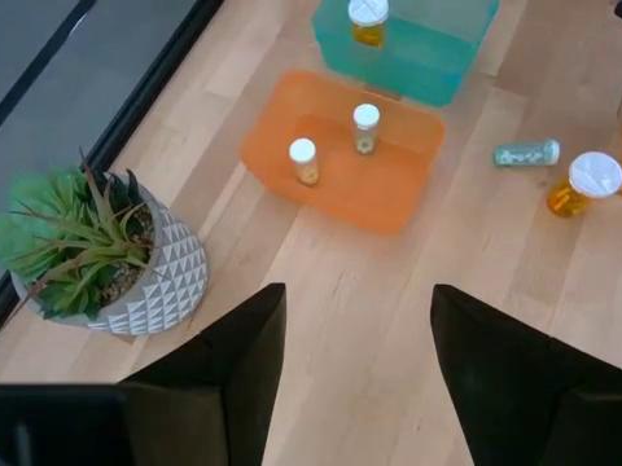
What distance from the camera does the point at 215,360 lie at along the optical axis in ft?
0.221

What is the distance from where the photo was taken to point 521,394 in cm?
6.3

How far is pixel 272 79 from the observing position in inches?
21.27

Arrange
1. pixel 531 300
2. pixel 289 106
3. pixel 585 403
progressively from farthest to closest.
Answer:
pixel 289 106 > pixel 531 300 > pixel 585 403

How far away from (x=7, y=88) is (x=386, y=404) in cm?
198.2

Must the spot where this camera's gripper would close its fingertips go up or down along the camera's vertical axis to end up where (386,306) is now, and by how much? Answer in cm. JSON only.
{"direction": "down", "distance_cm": 5.5}

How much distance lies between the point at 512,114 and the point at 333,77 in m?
0.222

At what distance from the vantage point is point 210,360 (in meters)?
0.067

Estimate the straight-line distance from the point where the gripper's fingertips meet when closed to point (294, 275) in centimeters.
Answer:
34.4

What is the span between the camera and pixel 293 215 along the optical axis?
47.5 centimetres

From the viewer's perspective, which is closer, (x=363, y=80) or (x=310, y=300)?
(x=310, y=300)

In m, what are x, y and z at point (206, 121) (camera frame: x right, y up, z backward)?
(-0.130, 0.141, -0.529)

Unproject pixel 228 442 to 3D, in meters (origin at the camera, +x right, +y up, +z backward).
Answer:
(-0.013, -0.033, -0.066)

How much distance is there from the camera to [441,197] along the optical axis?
1.523ft

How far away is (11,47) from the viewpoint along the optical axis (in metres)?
1.775

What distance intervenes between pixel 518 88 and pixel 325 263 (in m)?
0.318

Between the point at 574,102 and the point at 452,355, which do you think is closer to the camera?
the point at 452,355

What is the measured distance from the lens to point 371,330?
42.3cm

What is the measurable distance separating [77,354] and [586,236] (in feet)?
1.815

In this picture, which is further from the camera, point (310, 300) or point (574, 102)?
point (574, 102)

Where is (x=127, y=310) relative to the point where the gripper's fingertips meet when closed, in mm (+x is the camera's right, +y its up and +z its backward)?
(-161, -43, -233)

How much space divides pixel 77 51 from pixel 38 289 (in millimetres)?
1795

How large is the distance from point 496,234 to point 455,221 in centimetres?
4.5

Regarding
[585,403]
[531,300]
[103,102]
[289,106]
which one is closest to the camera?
[585,403]

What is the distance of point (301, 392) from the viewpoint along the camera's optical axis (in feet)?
1.346

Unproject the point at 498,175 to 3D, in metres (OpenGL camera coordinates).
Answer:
(0.210, 0.065, -0.466)

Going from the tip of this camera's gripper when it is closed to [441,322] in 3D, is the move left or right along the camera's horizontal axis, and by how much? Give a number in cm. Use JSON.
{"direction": "right", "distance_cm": 1.8}
